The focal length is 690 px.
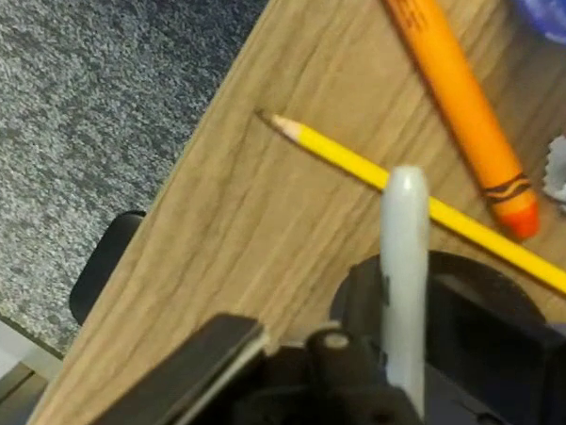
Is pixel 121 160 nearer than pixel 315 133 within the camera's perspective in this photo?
No

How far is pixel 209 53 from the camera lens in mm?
1025

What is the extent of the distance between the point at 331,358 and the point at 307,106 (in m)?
0.155

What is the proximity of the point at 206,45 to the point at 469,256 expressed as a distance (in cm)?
83.0

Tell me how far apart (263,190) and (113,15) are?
2.794 ft

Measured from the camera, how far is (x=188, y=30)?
1.023 m

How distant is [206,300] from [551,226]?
139mm

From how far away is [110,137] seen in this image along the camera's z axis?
1.088m

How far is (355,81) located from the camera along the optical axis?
0.254m

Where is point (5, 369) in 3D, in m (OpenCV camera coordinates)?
(-0.489, 0.278, 1.210)

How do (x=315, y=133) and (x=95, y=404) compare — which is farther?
(x=95, y=404)

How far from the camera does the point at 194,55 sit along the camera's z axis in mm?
1030

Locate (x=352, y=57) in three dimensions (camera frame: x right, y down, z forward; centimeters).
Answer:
(2.5, -5.6, 25.2)

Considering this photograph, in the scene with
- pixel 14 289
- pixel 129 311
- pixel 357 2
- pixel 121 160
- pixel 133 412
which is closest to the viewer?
pixel 133 412

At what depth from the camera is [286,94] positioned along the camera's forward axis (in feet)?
0.854

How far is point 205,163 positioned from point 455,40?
104mm

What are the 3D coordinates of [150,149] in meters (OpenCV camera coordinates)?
(-0.207, -0.098, 1.081)

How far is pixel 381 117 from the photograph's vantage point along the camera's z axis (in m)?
0.255

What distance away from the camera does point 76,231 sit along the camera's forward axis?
1143 millimetres

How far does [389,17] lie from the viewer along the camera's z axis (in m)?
0.246

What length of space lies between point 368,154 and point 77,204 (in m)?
0.945

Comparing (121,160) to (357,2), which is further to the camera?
(121,160)

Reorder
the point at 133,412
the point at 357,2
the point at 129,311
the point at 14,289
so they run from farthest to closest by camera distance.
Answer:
the point at 14,289 → the point at 129,311 → the point at 357,2 → the point at 133,412
